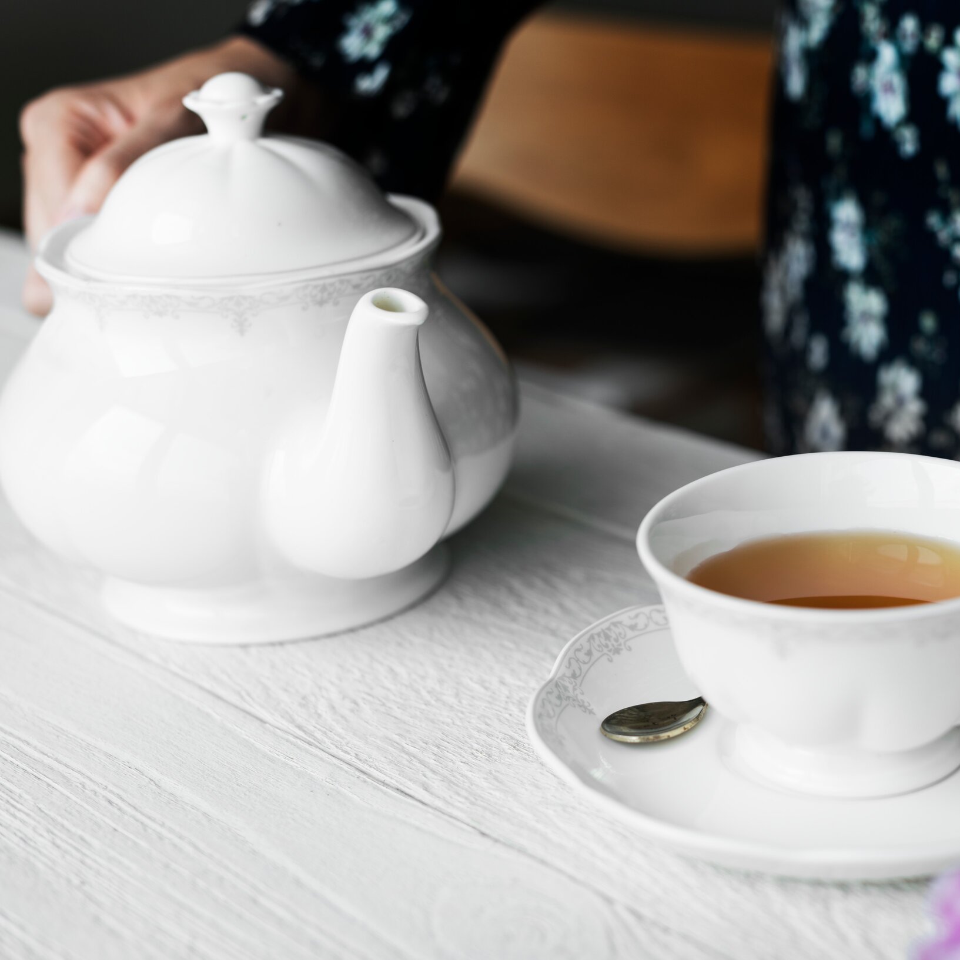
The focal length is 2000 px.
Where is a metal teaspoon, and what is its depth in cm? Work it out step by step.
Position in the image: (654, 720)
Opposite edges: (601, 731), (705, 710)
Apparent span = sqrt((705 - 601)**2 + (731 - 710)**2) = 106 px
Actual span ~ 2.7 cm
Depth = focal length * actual span / apparent span = 2000 * 2.7 / 106 = 50.9 cm
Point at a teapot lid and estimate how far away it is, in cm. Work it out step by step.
Position in the image: (237, 203)
Opposite edges: (75, 235), (401, 206)
Apparent span = sqrt((401 - 75)**2 + (235 - 206)**2) = 327 px
Actual span ~ 9.0 cm
Depth = focal length * actual span / apparent span = 2000 * 9.0 / 327 = 55.0 cm
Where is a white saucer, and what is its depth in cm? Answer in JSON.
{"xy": [843, 833], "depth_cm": 46.0}
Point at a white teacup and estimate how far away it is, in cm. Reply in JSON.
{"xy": [870, 656], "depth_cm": 44.1}
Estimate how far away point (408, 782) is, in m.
0.505
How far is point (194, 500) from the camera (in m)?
0.541
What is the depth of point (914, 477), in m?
0.513
